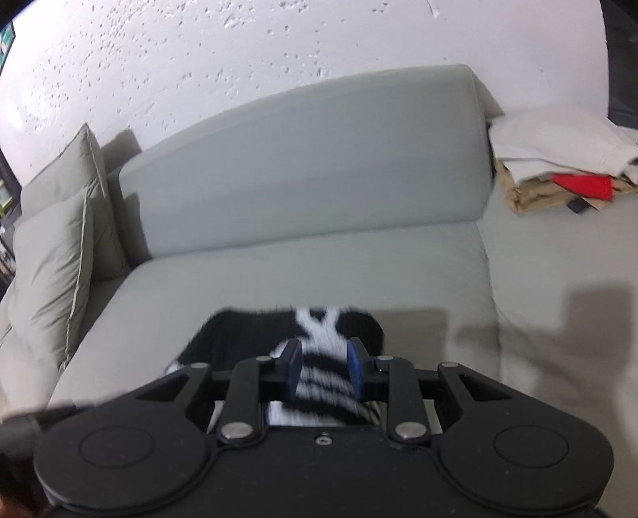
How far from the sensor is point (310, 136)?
1.469ft

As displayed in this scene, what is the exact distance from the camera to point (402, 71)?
0.38 m

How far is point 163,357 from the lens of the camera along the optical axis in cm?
40.6

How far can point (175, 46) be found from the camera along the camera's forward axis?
447mm

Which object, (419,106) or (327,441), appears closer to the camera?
(327,441)

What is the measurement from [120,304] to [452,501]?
0.72m

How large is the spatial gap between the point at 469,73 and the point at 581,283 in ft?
1.14

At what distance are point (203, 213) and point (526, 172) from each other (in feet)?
1.88

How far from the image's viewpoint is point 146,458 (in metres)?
0.04

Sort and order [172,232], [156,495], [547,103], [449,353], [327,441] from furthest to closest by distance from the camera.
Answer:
[172,232] > [547,103] > [449,353] > [327,441] > [156,495]

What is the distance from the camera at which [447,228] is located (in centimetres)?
42.7

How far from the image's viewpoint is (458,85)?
346 millimetres

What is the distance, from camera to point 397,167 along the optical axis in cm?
42.7

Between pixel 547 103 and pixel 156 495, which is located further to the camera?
pixel 547 103

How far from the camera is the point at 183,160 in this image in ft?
1.77

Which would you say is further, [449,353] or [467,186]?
[467,186]

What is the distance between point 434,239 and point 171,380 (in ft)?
1.34

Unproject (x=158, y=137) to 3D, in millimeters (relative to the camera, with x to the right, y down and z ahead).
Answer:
(-444, -372, 635)

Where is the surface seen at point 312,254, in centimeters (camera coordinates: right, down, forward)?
(-2.3, -3.8, 47.4)

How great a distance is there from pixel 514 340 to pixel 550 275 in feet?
0.27

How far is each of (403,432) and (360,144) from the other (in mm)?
446

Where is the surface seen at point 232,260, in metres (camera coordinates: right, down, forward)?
(-0.174, -0.033, 0.534)

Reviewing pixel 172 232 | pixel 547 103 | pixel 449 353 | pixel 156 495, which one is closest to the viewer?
pixel 156 495
